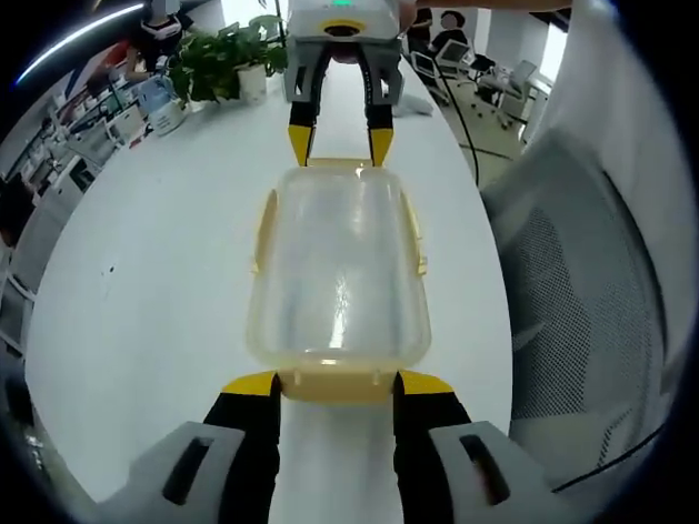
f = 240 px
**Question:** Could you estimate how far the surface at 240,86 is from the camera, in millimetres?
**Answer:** That's 451 millimetres.

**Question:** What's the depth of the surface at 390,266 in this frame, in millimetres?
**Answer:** About 194 millimetres from the camera.

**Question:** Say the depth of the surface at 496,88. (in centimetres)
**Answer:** The surface at 496,88 sits about 194.6 centimetres away.

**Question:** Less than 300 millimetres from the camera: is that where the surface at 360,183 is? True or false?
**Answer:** True.

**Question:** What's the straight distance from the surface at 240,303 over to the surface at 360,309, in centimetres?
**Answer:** Close to 13.3 centimetres.

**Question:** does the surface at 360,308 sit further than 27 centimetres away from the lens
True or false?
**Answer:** False.

